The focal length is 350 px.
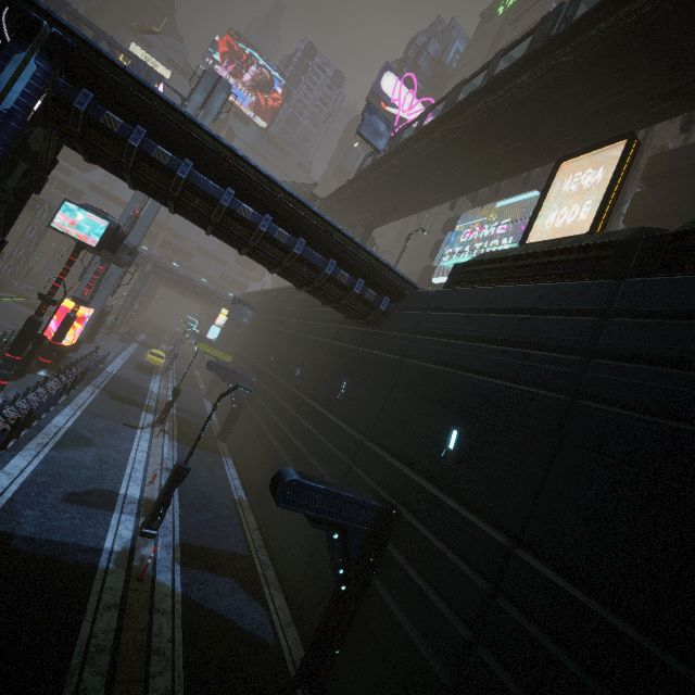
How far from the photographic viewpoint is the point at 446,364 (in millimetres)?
10539

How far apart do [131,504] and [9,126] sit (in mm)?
11946

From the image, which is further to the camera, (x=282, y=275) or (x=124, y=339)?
(x=124, y=339)

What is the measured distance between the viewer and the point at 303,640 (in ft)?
33.9

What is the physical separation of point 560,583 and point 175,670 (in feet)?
27.1

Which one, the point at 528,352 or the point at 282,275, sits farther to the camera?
the point at 282,275

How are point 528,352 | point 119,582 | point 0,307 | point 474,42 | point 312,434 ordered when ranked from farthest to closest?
point 474,42 → point 0,307 → point 312,434 → point 119,582 → point 528,352

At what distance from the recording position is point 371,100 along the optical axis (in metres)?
50.8

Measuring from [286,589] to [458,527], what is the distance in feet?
25.7

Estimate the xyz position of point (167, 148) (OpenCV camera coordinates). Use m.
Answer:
(-5.33, -5.91, 10.30)

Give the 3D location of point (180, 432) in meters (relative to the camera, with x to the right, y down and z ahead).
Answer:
(-10.78, 5.51, 22.47)

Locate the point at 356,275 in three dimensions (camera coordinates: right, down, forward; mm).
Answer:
(355, -2779, 13375)

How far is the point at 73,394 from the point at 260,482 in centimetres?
1236

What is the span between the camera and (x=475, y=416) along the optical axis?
9078 mm

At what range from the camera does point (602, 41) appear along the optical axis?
1314 cm

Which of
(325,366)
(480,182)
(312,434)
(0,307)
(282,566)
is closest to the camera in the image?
(282,566)

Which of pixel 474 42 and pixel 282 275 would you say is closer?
pixel 282 275

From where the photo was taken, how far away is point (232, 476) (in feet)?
64.5

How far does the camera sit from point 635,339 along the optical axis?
6.67 meters

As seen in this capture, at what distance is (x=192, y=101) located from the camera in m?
30.2

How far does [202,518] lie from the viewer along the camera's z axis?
14055mm

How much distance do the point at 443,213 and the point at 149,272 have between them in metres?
44.2

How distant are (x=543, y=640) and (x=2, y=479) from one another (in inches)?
588
